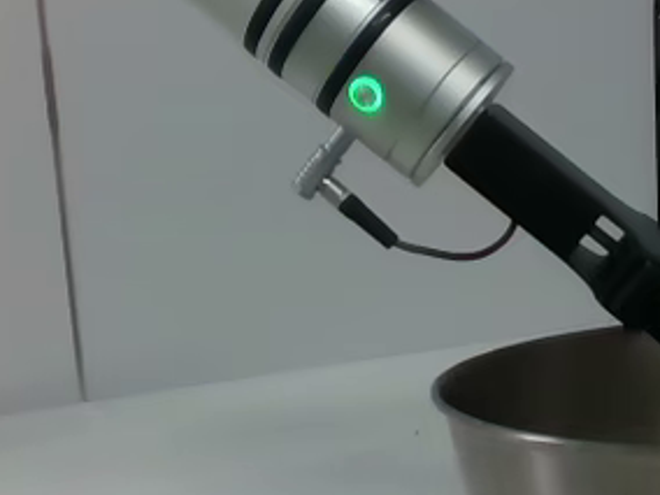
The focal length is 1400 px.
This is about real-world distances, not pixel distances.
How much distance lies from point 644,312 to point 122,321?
445 millimetres

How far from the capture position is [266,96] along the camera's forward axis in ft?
2.957

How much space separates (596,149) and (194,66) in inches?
11.28

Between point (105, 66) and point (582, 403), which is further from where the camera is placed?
point (105, 66)

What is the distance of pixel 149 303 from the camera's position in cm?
90.0

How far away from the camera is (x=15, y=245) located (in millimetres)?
875

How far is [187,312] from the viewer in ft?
2.978

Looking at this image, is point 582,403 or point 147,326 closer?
point 582,403

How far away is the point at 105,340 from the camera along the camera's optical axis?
2.942 ft

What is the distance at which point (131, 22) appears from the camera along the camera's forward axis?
872 mm

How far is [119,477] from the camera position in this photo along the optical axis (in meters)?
0.757

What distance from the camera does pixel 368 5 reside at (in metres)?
0.536

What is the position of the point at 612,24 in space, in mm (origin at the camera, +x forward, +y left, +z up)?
(961, -194, 153)

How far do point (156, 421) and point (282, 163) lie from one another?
0.184 metres

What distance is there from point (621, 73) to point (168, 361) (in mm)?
367

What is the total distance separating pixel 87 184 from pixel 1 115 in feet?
0.214

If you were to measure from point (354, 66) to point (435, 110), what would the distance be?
0.035m

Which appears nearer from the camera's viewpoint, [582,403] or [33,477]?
[582,403]

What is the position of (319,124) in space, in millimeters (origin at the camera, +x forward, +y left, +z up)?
(914, 7, 80)

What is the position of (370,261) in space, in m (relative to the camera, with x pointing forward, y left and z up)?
(0.937, -0.027, -0.009)

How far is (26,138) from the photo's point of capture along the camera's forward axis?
868 millimetres
